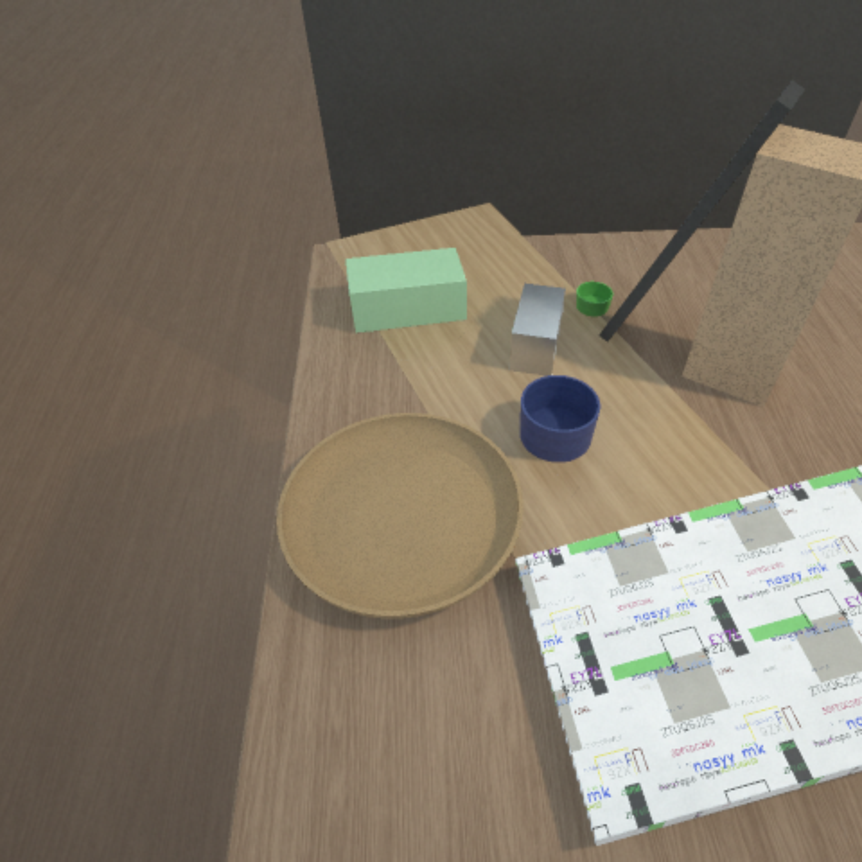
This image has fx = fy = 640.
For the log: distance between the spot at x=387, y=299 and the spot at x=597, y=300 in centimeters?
22 centimeters
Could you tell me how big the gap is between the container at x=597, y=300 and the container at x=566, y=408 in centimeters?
14 centimeters
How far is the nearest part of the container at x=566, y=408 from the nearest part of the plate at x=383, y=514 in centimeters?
3 centimeters
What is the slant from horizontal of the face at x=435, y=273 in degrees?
1°
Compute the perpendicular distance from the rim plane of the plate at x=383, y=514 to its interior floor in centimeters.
2 centimeters
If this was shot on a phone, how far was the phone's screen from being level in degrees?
42°
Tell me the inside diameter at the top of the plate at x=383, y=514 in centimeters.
17 centimeters
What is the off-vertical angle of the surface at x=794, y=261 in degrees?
0°
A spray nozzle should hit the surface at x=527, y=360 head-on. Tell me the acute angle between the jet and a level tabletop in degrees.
0°
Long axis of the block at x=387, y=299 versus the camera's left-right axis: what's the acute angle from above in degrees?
9°
